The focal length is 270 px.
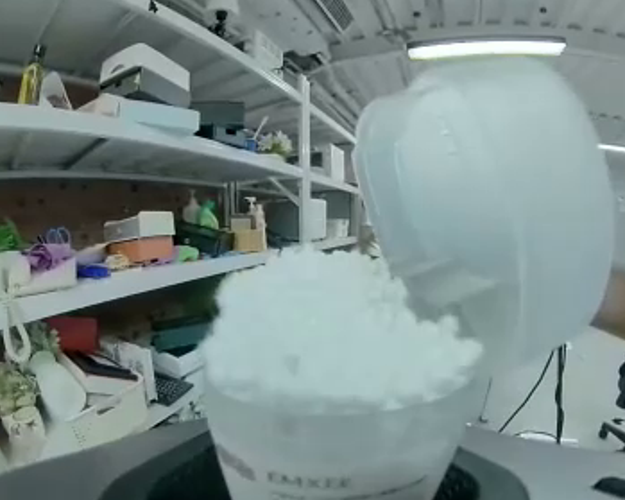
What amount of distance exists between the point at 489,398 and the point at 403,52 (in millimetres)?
2683

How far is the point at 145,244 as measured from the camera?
0.769 m

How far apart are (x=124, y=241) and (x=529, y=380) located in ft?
8.361

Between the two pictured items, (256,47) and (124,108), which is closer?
(124,108)

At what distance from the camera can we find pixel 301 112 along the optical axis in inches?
54.49

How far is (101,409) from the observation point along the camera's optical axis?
483 millimetres

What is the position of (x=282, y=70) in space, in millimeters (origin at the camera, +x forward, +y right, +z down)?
(1282, -156, -930)

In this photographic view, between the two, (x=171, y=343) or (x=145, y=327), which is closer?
(x=171, y=343)

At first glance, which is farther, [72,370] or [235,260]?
[235,260]

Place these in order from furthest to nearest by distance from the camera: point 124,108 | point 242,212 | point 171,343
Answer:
point 242,212 → point 171,343 → point 124,108

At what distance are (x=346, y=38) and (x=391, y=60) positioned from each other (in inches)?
22.48

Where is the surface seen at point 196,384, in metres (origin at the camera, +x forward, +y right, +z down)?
(0.815, -0.402, 0.454)

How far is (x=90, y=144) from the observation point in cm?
65.5

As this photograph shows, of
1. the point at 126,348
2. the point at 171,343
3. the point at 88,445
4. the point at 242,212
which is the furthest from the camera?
the point at 242,212

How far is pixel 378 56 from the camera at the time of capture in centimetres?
211.4

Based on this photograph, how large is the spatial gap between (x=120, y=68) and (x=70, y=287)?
63.7 centimetres

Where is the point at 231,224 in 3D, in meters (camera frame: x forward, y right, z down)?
(1.137, -0.344, -0.111)

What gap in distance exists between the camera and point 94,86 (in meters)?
0.907

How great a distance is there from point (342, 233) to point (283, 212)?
2.047ft

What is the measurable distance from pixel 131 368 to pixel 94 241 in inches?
26.67

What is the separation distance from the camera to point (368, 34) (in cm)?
207.4

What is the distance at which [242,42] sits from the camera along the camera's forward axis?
1133 mm

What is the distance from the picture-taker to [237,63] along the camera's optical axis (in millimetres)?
960
